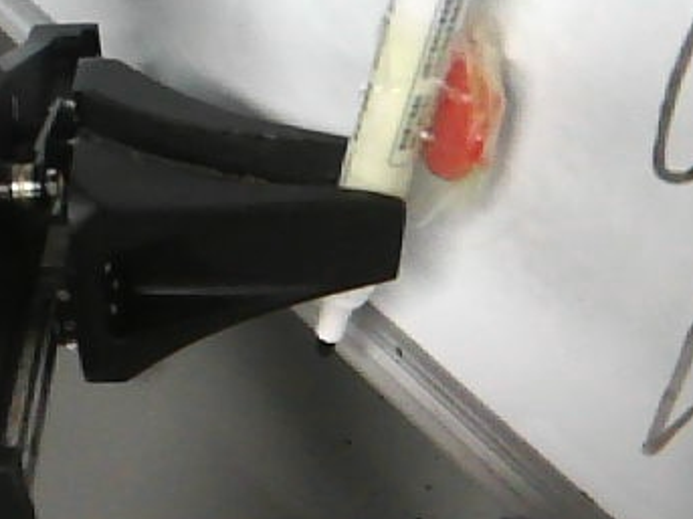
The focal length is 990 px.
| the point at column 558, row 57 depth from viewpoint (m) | 0.206 |
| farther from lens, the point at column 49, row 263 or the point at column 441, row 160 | point at column 441, row 160 |
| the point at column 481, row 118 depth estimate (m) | 0.213 |
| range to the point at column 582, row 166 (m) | 0.209 |
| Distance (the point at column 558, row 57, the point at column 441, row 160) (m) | 0.033 |
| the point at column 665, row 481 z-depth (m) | 0.218 |
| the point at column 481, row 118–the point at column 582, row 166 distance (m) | 0.023 |
